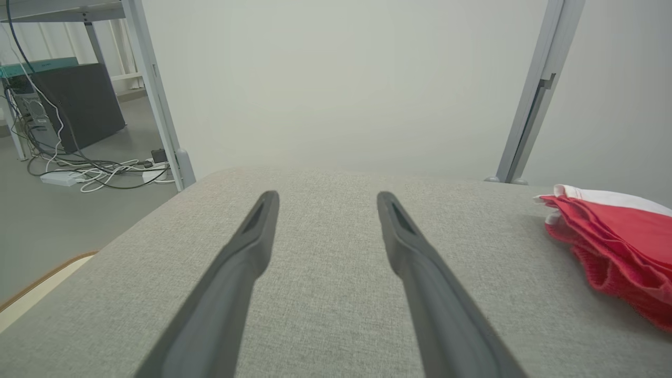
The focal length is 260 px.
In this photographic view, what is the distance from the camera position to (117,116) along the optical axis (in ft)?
5.55

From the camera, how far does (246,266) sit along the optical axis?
0.244 ft

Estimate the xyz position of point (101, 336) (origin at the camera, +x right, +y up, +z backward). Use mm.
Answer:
(-183, -122, -190)

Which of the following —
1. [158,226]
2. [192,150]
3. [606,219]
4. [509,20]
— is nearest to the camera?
[606,219]

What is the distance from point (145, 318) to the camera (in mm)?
203

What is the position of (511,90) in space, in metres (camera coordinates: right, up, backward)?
(0.403, 0.208, -0.578)

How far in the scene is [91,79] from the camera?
147.8 centimetres

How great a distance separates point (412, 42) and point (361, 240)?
0.50 m

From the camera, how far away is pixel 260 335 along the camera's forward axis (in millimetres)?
192

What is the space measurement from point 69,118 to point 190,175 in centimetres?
112.5

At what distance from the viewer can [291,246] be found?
0.27 metres

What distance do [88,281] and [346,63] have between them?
23.91 inches

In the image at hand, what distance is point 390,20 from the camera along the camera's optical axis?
564 millimetres

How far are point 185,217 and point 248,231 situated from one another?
0.980 feet

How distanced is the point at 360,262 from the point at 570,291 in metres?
0.18

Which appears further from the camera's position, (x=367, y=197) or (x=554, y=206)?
(x=367, y=197)

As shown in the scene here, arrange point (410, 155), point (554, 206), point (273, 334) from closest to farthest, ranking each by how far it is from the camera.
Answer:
point (273, 334) → point (554, 206) → point (410, 155)

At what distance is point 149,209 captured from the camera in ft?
3.15

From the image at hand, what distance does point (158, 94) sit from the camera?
2.607ft

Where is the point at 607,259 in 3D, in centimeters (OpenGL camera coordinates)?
(23.6, -6.8, -21.1)

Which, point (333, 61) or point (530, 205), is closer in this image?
point (530, 205)

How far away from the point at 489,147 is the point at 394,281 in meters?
0.57

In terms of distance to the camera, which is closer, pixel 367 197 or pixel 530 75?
pixel 367 197
